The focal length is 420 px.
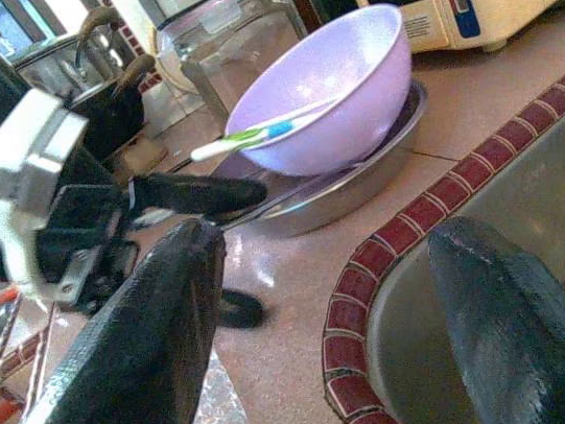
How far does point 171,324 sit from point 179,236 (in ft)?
0.08

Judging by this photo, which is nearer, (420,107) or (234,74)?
(420,107)

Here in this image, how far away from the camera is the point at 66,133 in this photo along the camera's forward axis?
186 millimetres

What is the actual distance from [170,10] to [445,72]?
25.5cm

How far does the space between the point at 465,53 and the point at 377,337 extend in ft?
0.91

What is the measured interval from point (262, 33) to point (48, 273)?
296 millimetres

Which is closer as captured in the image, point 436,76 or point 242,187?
point 242,187

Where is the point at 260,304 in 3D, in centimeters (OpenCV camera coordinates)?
(-1.2, 4.9, 22.5)

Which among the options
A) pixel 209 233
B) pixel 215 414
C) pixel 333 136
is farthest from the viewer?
pixel 333 136

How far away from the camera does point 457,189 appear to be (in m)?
0.23

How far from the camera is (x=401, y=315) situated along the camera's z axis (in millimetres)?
203

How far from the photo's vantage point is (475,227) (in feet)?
0.29

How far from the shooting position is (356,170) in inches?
9.17

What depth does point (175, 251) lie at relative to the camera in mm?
81

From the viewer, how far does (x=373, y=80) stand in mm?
221

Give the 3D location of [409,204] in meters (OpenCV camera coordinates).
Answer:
(0.071, -0.004, 0.230)

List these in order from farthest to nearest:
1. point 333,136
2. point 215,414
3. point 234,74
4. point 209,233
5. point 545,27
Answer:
point 234,74 → point 545,27 → point 333,136 → point 215,414 → point 209,233

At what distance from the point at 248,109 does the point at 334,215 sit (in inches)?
5.07

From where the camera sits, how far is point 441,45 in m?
0.33

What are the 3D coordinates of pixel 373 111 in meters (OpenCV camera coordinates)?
(0.051, -0.057, 0.232)

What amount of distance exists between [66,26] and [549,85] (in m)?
0.80

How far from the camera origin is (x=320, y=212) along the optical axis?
24.5 cm
